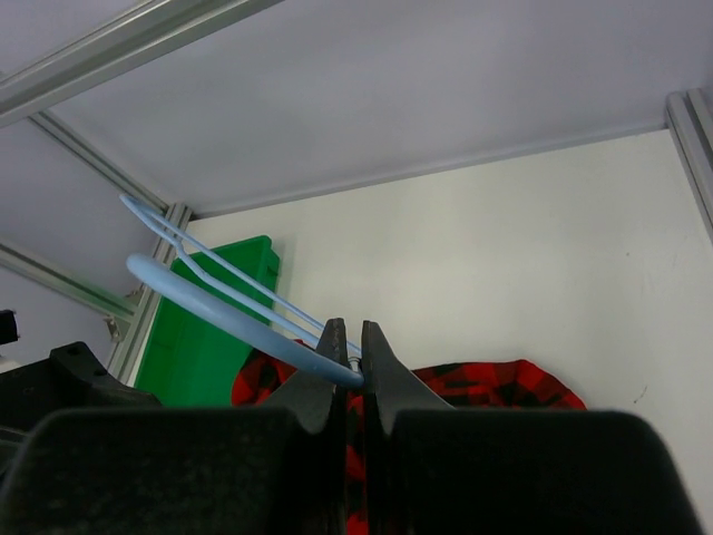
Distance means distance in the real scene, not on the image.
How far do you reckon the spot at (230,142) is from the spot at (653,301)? ~29.6 inches
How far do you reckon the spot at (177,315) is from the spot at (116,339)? ~5.5 inches
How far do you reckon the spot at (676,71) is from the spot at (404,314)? ~20.2 inches
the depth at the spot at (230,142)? ~33.4 inches
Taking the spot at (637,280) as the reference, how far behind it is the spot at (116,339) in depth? ~12.7 inches
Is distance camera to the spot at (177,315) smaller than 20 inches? no
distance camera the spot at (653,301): ~21.3 inches
